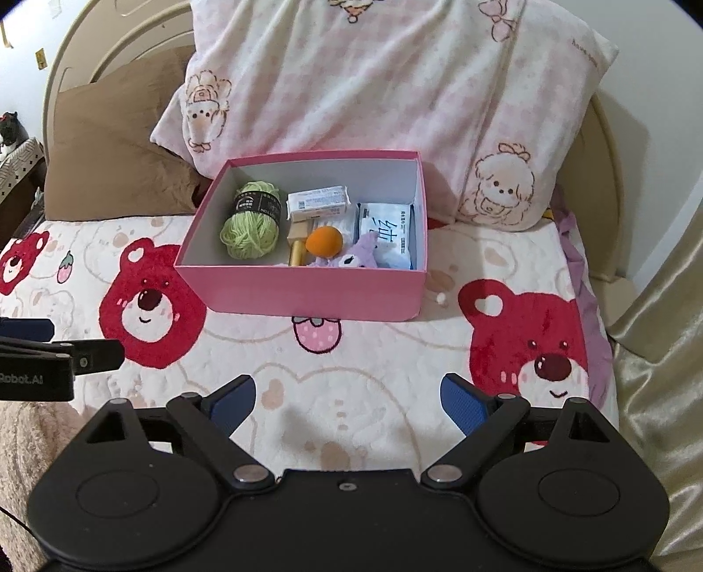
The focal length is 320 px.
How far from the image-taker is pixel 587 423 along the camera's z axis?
0.067 metres

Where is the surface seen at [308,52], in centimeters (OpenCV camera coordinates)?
(-5.4, -34.9, 35.3)

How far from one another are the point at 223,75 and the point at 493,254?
48.5 cm

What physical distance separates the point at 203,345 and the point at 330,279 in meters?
0.204

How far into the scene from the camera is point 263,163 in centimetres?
44.0

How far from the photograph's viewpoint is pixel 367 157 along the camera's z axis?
0.419 metres

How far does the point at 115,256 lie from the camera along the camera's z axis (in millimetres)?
502

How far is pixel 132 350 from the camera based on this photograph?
39.9 cm

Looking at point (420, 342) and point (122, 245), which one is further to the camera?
point (122, 245)

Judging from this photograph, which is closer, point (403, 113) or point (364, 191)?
point (403, 113)

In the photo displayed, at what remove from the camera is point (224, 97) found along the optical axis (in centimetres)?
40.1

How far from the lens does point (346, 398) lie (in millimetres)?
354

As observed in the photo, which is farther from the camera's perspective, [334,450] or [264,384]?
[264,384]

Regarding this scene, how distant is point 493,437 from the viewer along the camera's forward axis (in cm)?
7.0

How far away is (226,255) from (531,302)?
0.436 m

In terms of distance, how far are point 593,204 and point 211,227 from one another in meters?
0.717

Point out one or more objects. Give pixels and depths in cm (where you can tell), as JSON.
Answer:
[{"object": "purple plush", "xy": [359, 259]}, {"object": "gold tube", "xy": [298, 251], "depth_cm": 43.7}, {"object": "green yarn ball", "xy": [252, 222], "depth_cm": 41.8}, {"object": "orange sponge", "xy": [325, 241], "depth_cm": 39.8}, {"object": "pink box", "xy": [308, 293], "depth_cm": 36.3}, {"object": "tissue pack", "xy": [385, 232], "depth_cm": 45.2}]

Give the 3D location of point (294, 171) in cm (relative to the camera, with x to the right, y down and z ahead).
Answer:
(-7.9, -19.6, 45.2)
